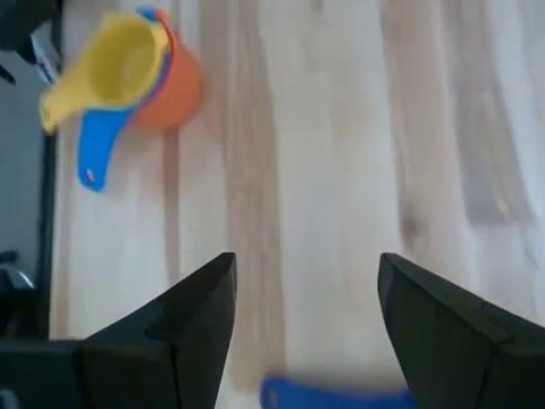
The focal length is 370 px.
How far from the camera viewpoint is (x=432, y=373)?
0.076 metres

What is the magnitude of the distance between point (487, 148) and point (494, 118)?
0.021 meters

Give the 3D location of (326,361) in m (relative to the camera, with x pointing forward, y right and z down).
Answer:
(0.262, 0.039, 0.113)

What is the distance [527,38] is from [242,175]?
22.5 cm

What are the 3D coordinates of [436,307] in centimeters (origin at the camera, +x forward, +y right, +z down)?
(7.4, 3.3, 2.1)

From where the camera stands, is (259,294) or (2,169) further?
(2,169)

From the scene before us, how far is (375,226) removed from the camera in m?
0.264

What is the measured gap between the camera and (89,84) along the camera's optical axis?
288 millimetres

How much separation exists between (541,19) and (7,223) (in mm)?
1621

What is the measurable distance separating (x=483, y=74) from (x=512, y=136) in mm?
49

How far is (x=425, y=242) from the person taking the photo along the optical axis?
25.2 cm

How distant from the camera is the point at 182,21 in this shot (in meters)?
0.346

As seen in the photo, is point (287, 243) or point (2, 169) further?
point (2, 169)

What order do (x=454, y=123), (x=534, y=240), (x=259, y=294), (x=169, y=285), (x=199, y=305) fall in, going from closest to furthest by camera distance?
(x=199, y=305) < (x=534, y=240) < (x=454, y=123) < (x=259, y=294) < (x=169, y=285)

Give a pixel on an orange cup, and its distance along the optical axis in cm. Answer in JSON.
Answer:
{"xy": [178, 81], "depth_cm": 28.8}

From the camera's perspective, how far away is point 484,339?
0.060 m

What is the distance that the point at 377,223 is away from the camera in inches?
10.38

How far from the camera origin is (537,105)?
0.240 metres
